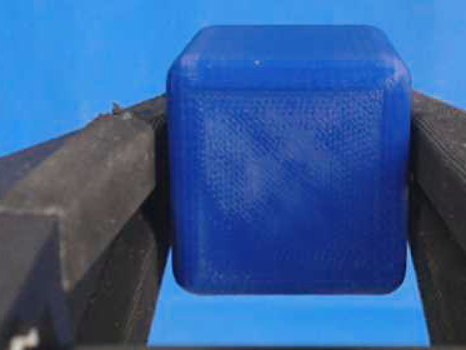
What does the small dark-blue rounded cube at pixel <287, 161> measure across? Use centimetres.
Approximately 3.9 centimetres.
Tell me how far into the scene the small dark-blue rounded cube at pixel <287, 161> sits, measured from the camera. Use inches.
Its depth is about 5.0 inches.
